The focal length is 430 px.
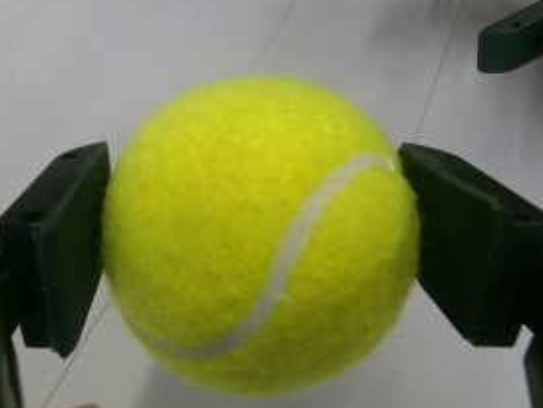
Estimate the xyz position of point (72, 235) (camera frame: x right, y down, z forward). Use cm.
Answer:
(-3.9, 0.6, 8.0)

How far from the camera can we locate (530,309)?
8.3 cm

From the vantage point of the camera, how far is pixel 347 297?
7.9 cm

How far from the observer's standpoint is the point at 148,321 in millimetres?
84

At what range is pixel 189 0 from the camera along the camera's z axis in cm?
24.7

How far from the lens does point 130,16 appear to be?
0.760 feet

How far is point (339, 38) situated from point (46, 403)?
23.4cm

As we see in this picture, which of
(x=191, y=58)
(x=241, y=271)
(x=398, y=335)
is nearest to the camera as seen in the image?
(x=241, y=271)

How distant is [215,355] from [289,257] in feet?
0.08

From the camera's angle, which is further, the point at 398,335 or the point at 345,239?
the point at 398,335

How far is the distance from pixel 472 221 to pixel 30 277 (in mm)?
82

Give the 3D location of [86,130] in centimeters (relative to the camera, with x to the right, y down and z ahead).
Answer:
(-8.6, -3.4, 19.3)

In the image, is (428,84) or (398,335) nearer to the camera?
(398,335)

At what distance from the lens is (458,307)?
0.09m

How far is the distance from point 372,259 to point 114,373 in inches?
4.52

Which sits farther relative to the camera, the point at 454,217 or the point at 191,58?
the point at 191,58

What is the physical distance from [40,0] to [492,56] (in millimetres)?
224

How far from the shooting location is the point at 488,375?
0.603 ft

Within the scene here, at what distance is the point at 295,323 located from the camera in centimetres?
7.7

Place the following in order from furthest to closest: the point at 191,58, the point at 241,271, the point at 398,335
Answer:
the point at 191,58 → the point at 398,335 → the point at 241,271

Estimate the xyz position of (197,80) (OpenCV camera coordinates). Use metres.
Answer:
(-0.038, -0.064, 0.221)

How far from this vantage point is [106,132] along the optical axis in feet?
0.64

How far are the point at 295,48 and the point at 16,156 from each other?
6.15 inches
